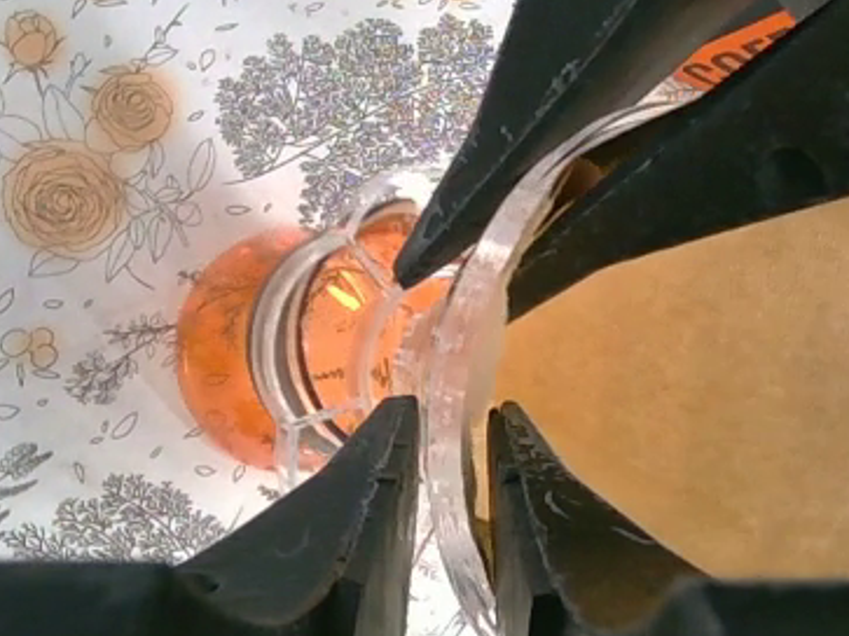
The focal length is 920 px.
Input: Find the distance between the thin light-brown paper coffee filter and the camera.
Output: It's about 17.4 cm away.
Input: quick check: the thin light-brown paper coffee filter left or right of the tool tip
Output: Looks like right.
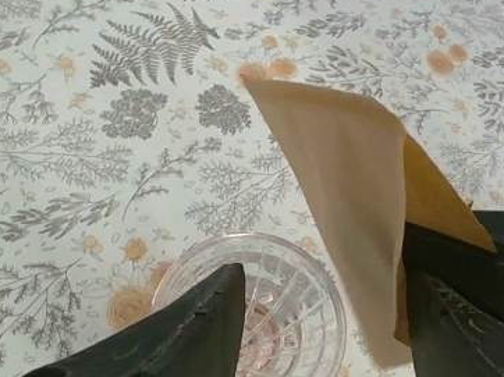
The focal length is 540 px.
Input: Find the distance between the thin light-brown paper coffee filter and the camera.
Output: It's about 13.4 cm away.
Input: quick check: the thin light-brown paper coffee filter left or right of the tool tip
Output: Looks like right.
